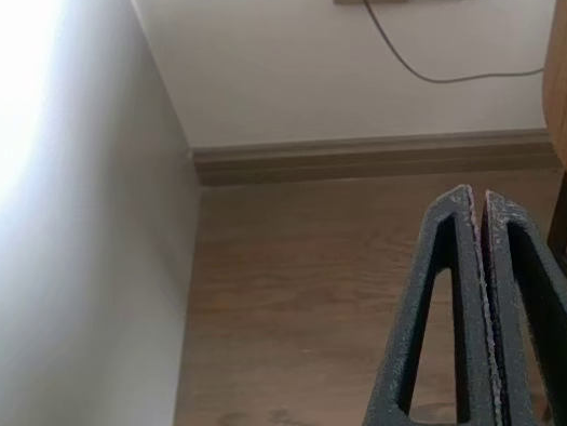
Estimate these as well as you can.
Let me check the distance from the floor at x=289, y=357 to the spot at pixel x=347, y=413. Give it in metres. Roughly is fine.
0.10 metres

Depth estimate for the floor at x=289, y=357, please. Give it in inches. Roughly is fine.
35 inches

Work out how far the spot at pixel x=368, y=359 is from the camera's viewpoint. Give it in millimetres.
877 millimetres

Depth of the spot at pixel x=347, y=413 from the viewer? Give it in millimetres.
833 millimetres

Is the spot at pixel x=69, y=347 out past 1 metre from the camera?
No

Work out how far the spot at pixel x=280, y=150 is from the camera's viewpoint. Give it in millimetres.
1020 millimetres

